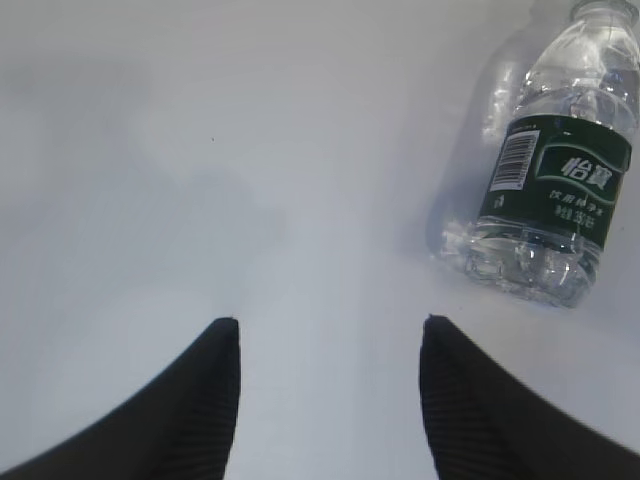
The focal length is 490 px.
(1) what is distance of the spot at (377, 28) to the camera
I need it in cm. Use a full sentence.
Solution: From the viewpoint of this photo, the spot at (377, 28) is 31.3 cm away.
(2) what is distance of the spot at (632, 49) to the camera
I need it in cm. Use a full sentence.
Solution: From the viewpoint of this photo, the spot at (632, 49) is 25.8 cm away.
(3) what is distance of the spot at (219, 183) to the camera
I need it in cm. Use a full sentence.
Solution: From the viewpoint of this photo, the spot at (219, 183) is 30.5 cm away.
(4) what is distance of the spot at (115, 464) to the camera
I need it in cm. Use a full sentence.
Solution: From the viewpoint of this photo, the spot at (115, 464) is 6.3 cm away.
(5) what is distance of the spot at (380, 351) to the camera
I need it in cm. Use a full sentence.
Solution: From the viewpoint of this photo, the spot at (380, 351) is 28.1 cm away.
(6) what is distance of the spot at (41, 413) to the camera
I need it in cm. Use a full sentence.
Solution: From the viewpoint of this photo, the spot at (41, 413) is 29.3 cm away.
